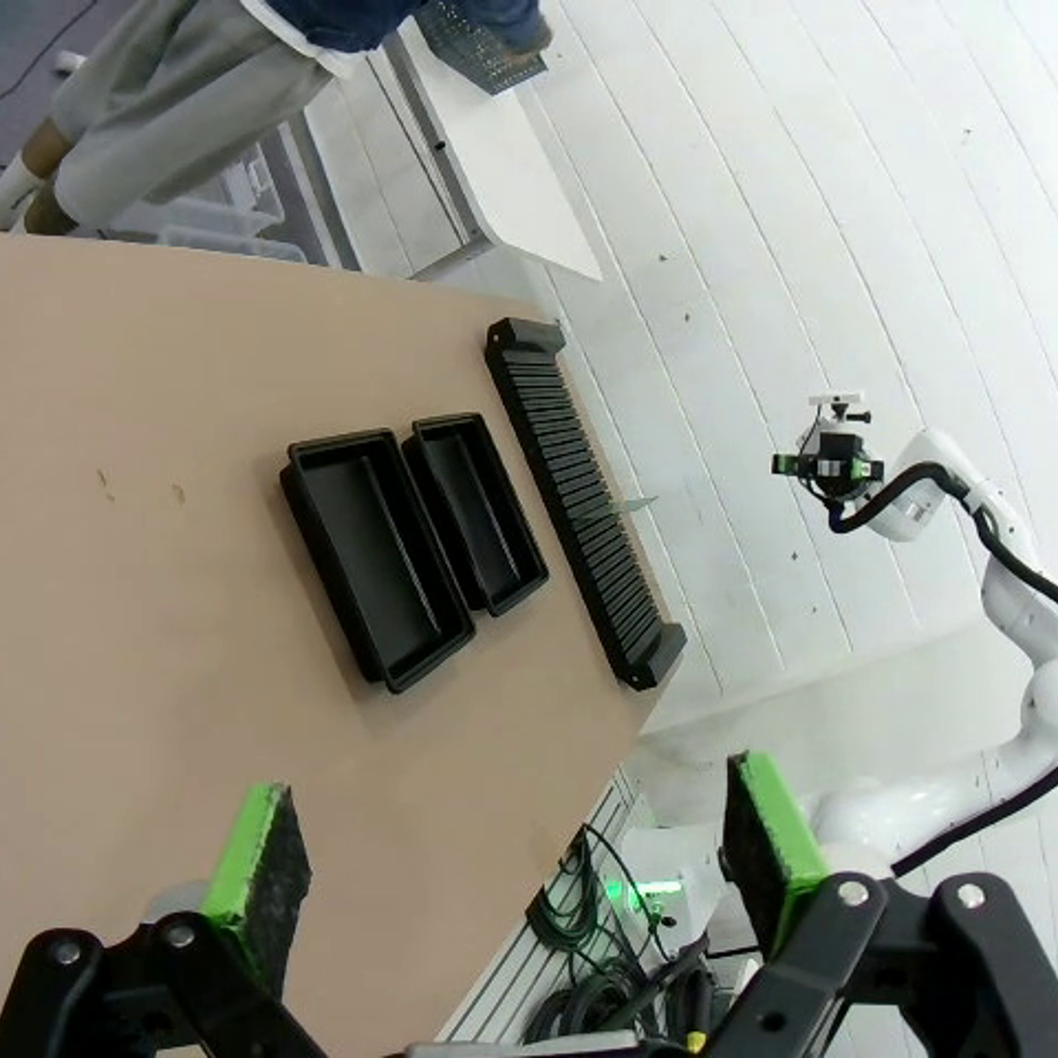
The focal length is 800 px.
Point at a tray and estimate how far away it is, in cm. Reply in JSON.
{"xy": [349, 490], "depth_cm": 62.1}
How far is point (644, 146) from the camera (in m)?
2.056
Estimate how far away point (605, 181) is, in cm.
212.3
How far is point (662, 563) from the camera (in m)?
2.209
